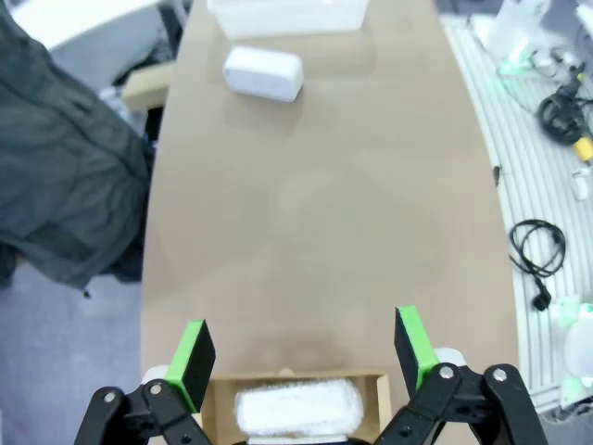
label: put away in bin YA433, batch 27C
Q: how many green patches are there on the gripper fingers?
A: two green patches
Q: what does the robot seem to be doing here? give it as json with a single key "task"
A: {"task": "reaching toward an open box with a white item inside, maybe to pick up or pack something"}
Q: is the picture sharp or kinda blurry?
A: it's a bit soft and blurry overall, though the gripper looks fairly clear.
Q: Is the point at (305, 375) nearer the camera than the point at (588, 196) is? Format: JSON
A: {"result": true}
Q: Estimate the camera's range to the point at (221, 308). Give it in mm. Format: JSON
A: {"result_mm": 489}
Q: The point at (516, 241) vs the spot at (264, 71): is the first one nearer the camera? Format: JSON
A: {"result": false}
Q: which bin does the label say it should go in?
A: bin YA433
